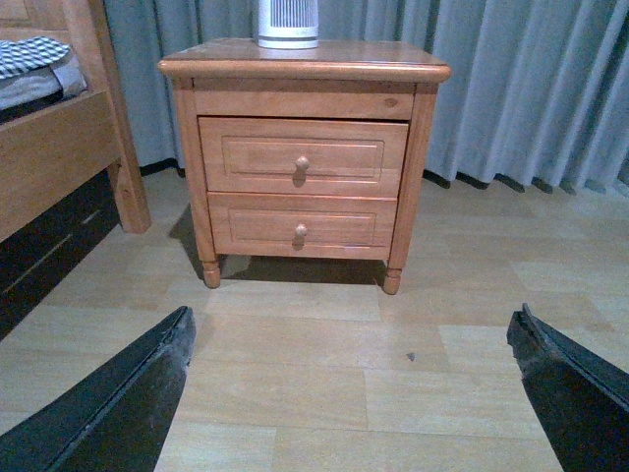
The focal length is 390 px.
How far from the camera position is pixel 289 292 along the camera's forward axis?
0.90 m

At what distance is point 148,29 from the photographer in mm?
1130

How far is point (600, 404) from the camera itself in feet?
0.24

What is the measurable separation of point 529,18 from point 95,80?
1.12 meters

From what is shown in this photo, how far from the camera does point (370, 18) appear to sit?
3.357 ft

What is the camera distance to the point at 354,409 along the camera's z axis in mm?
637

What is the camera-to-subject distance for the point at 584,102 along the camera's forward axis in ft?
3.86

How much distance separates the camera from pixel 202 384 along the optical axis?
0.67m

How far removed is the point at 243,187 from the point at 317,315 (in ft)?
1.02

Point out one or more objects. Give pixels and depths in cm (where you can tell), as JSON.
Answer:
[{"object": "checked cloth", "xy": [29, 54], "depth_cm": 70.5}, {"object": "wooden bed", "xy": [49, 147]}]

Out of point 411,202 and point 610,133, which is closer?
point 411,202

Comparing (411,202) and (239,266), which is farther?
(239,266)

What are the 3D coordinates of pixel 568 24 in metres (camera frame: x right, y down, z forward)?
(0.715, -0.612, 1.093)

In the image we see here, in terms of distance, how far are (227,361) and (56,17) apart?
29.52 inches

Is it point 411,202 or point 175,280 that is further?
point 175,280

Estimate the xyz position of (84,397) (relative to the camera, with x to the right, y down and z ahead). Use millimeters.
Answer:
(-40, 27, 68)

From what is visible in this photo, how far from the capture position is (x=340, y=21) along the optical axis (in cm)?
102.2

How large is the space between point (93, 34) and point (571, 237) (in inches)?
50.85
